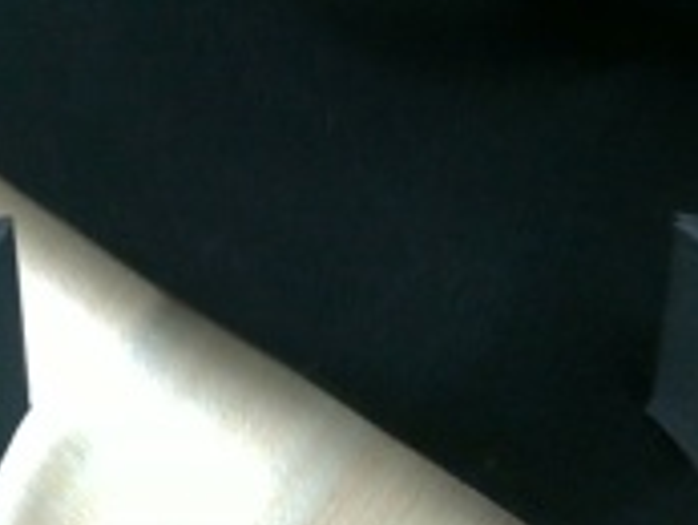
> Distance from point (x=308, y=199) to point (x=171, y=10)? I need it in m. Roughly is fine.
0.04 m.
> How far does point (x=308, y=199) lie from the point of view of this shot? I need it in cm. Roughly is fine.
12 cm.
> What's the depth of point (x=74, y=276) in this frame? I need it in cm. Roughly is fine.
11 cm.
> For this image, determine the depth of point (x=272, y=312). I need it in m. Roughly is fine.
0.11 m.
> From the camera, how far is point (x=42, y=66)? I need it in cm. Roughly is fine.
12 cm.
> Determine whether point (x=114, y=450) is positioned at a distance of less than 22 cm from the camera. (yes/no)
Yes.
